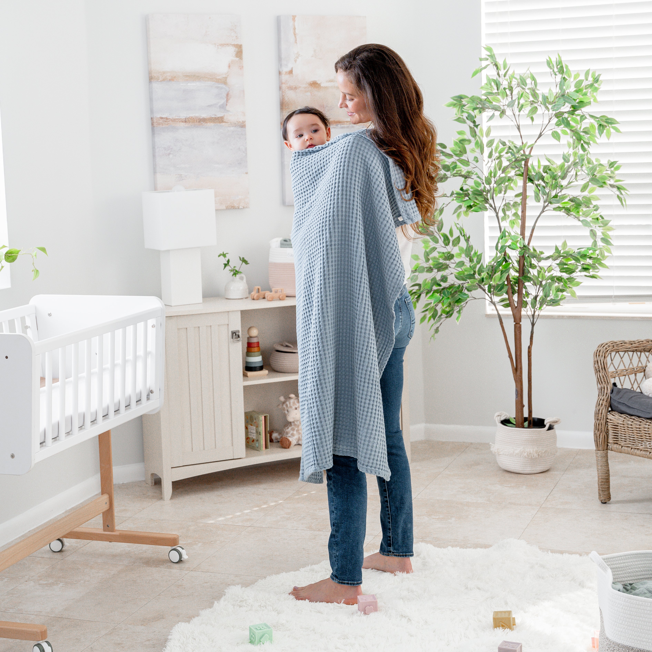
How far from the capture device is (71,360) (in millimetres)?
2639

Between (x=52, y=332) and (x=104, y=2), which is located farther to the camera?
(x=104, y=2)

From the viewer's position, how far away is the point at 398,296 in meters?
2.01

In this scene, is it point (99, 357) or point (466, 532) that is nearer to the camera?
point (99, 357)

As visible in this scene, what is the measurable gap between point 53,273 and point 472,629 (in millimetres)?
1924

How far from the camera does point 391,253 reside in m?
1.97

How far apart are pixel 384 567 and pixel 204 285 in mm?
1567

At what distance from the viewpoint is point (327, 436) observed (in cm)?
195

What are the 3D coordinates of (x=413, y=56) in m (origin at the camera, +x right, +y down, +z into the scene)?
(0.40, -1.21, 3.64)

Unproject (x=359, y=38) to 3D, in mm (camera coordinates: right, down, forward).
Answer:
(143, -1246, 3500)

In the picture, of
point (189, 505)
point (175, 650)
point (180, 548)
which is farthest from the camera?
point (189, 505)

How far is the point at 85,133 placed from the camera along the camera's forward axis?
3158 mm

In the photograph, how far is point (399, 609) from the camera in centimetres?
208

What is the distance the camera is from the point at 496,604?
6.93ft

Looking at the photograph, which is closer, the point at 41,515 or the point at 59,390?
the point at 59,390

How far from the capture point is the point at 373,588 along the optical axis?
7.25 ft

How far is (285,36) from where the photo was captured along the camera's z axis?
3.40 m

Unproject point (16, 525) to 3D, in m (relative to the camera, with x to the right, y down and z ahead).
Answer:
(-1.06, 0.68, 2.76)

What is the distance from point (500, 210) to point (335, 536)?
6.25 feet

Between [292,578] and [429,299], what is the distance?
1528mm

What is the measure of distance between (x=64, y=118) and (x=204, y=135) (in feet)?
1.86

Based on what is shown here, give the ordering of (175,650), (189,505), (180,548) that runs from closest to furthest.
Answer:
(175,650) → (180,548) → (189,505)

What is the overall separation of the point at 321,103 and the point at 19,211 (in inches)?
53.3
